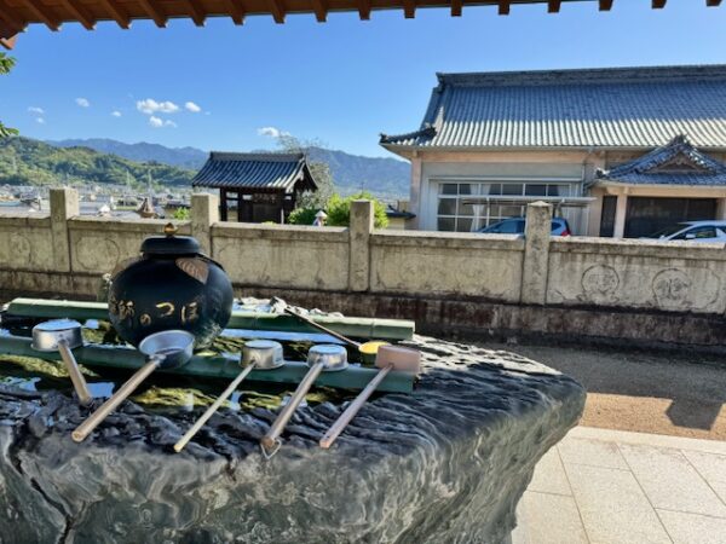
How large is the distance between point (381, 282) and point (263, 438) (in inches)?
211

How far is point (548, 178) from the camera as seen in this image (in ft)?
51.1

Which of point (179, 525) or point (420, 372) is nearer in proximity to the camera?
point (179, 525)

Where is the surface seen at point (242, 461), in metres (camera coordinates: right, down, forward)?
(-0.37, 0.57, 1.45)

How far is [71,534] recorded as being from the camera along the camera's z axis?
153 cm

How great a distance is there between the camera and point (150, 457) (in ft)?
4.81

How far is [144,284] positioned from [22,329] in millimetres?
1367

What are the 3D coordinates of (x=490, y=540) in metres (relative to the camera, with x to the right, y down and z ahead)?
(0.57, 1.20, 2.14)

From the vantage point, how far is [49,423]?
1621mm

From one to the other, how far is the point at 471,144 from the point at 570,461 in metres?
13.6

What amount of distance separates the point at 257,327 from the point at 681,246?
5.55 m

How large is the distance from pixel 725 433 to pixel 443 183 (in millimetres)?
13207

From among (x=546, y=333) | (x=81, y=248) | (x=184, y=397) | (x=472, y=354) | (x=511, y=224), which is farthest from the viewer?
(x=511, y=224)

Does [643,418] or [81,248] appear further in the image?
[81,248]

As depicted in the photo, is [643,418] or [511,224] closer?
[643,418]

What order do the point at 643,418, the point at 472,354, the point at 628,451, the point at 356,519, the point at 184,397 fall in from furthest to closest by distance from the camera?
the point at 643,418 > the point at 628,451 > the point at 472,354 > the point at 184,397 > the point at 356,519

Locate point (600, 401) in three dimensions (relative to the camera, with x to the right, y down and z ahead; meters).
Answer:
(2.30, 1.26, 4.63)

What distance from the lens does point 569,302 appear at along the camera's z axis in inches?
247

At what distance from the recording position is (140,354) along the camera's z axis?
6.82 ft

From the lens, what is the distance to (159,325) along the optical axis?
1.95 meters

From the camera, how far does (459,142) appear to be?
15828mm

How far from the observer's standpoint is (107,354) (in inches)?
82.7

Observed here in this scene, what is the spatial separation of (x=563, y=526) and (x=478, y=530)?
3.00 feet
